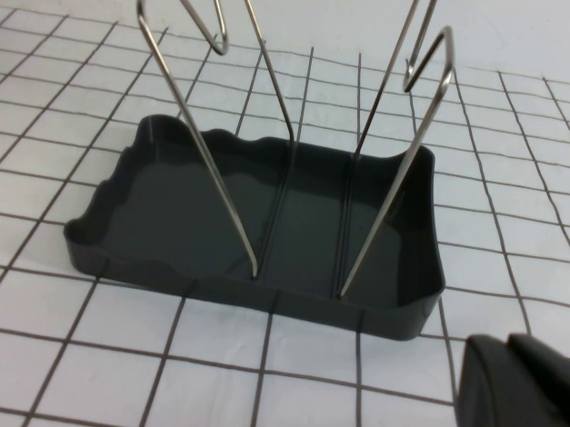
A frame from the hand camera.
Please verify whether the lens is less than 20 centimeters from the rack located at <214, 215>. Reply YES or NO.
NO
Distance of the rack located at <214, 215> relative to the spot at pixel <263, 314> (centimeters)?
approximately 9 centimeters
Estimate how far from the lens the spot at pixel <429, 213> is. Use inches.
approximately 15 inches
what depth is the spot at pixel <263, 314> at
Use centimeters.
approximately 32 centimeters
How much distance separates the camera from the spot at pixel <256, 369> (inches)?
approximately 12 inches
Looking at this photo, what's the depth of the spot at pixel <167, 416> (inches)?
approximately 11 inches
